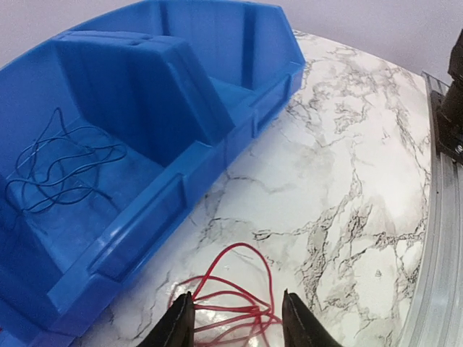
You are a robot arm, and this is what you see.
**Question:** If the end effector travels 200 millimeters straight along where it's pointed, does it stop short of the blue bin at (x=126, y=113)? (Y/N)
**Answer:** N.

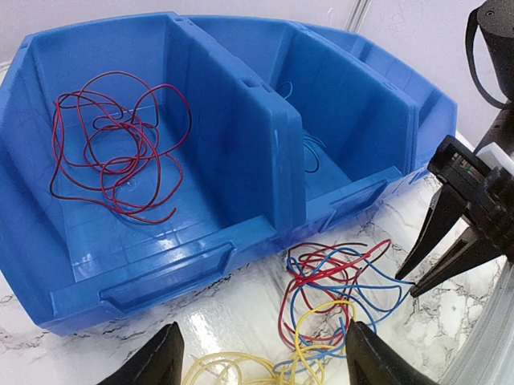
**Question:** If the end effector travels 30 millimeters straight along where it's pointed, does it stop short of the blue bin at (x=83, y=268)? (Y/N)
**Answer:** Y.

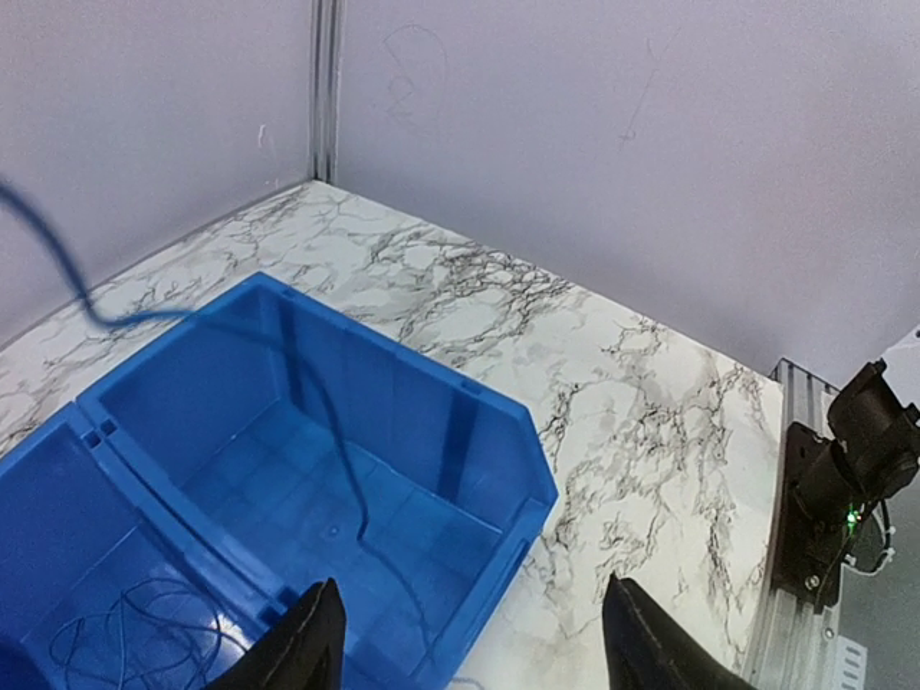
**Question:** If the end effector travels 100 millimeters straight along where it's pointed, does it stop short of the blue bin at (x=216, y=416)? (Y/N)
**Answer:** Y.

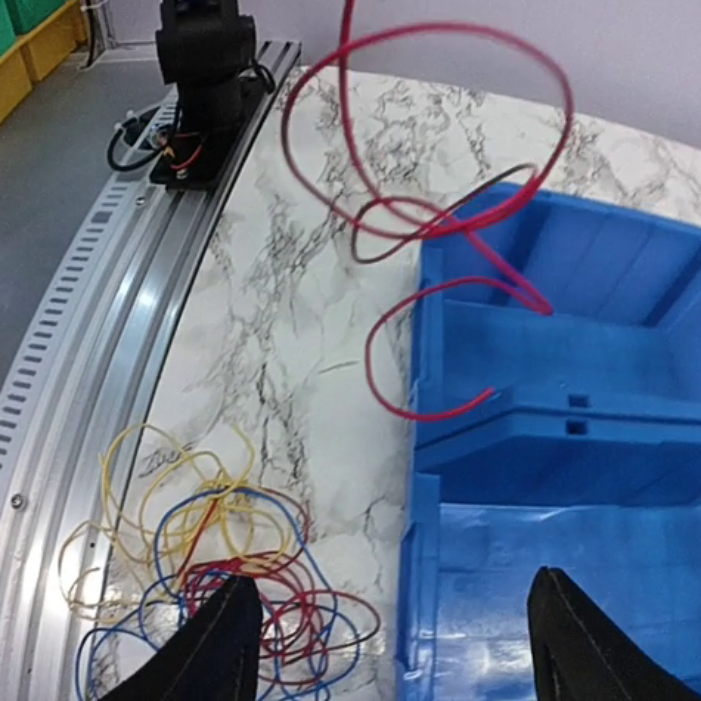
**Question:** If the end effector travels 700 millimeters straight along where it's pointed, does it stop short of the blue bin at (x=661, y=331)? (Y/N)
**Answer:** N.

